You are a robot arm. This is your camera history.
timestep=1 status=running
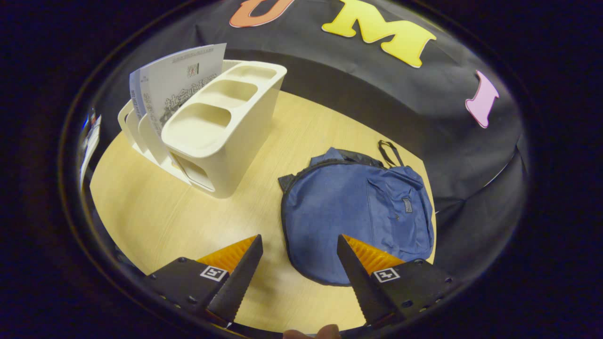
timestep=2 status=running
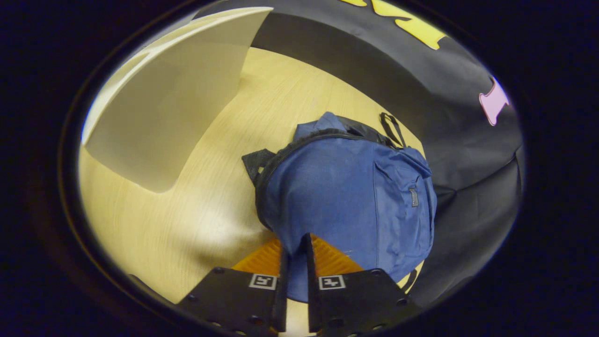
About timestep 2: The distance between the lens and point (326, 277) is 67 mm.
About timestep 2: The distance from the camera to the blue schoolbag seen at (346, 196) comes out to 180 mm.
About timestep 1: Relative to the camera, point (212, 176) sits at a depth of 182 mm.
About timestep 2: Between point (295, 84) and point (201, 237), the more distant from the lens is point (295, 84).
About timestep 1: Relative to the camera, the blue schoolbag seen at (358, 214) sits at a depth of 276 mm.
